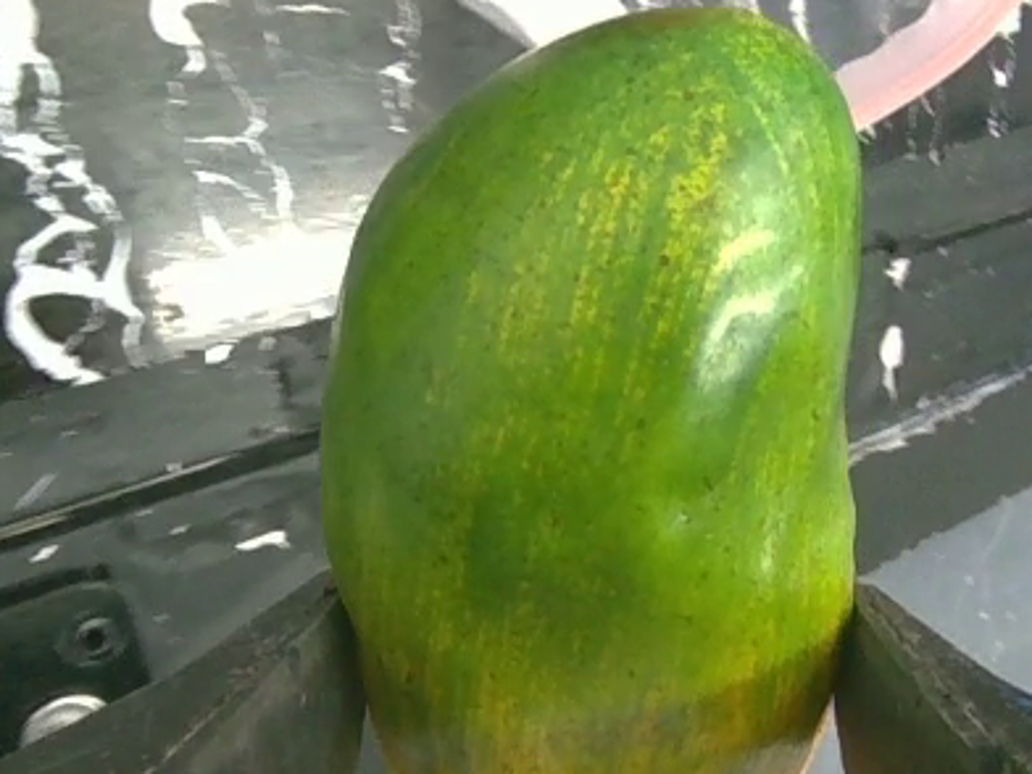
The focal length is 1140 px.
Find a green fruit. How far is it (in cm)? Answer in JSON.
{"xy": [585, 501], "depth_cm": 11.2}
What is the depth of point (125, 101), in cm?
25.1
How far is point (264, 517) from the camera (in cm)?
29.9
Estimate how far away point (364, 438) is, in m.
0.119
